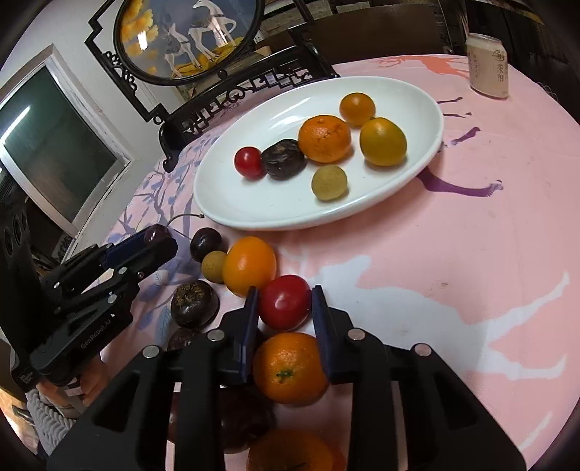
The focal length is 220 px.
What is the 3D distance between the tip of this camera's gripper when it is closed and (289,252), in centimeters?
3.8

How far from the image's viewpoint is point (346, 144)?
0.546 ft

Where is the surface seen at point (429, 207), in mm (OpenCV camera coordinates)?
(97, -20, 129)

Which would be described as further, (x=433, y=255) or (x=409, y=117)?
(x=409, y=117)

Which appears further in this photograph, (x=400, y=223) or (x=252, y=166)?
(x=252, y=166)

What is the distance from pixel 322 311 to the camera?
0.317ft

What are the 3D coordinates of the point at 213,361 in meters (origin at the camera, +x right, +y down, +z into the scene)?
(-0.026, 0.044, 0.066)

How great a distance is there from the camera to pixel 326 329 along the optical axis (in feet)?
0.277

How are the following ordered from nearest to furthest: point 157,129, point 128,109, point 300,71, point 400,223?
point 400,223 → point 300,71 → point 128,109 → point 157,129

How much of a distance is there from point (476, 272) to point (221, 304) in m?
0.172

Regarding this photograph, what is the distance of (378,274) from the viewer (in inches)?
4.79

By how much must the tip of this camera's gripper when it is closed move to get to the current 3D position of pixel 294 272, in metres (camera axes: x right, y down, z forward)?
(0.004, -0.013, 0.017)

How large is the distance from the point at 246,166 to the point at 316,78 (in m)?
0.305

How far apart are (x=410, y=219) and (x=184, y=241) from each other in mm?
215

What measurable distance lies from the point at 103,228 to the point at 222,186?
118.7cm

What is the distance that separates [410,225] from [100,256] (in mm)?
239

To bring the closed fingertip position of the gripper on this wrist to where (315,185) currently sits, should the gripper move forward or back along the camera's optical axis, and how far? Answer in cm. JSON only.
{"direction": "forward", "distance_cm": 2.5}

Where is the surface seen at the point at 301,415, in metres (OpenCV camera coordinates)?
(0.007, 0.095, 0.090)

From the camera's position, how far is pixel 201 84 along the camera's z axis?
3.656 ft

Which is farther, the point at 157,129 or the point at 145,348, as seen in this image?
the point at 157,129

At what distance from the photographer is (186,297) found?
5.74 inches

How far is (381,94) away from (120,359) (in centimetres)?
42.4

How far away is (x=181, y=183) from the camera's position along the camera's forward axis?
33.2 centimetres

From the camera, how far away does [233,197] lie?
213 mm

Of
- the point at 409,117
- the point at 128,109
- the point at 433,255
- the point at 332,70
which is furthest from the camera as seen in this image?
the point at 128,109

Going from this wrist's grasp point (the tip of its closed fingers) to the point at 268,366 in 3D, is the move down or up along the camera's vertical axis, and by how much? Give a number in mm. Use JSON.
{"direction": "down", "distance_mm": 23}

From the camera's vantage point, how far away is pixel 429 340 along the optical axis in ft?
0.286
